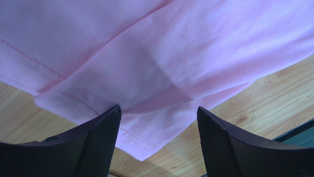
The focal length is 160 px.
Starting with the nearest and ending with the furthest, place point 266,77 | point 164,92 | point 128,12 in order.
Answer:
point 128,12 → point 164,92 → point 266,77

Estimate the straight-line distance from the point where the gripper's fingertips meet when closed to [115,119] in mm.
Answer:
40

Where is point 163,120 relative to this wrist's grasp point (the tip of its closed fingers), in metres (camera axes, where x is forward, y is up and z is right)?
(0.019, -0.012, 0.005)

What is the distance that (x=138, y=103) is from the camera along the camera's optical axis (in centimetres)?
14.6

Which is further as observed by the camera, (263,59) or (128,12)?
(263,59)

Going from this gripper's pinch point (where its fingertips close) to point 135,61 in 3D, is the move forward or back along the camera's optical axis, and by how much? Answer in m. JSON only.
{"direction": "back", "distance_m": 0.028}

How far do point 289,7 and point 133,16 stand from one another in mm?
119

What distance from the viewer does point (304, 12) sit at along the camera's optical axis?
12.6cm

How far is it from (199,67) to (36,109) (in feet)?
0.47

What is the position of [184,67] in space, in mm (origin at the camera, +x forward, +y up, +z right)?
(133, 19, 21)

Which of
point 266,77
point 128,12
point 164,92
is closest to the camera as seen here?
point 128,12

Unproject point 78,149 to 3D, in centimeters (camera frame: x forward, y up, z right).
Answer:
(7.2, -2.7, -3.7)

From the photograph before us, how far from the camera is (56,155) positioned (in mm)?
57

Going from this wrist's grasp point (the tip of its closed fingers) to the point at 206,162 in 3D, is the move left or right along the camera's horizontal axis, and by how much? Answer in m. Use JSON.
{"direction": "right", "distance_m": 0.036}

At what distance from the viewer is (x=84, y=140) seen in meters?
0.08

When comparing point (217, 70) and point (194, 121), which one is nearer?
point (217, 70)

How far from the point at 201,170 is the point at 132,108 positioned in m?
0.22

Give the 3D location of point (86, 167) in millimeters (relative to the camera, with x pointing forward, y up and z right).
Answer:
(80, -39, -37)

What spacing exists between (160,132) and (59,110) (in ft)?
0.33

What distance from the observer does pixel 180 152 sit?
9.31 inches

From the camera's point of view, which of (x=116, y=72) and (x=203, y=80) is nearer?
(x=116, y=72)

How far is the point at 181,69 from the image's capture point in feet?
0.44

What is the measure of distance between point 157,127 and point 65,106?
0.09 meters

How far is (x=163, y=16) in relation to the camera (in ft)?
0.35

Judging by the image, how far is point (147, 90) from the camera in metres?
0.14

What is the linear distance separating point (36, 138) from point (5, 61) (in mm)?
86

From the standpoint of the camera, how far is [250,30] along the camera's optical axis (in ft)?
0.41
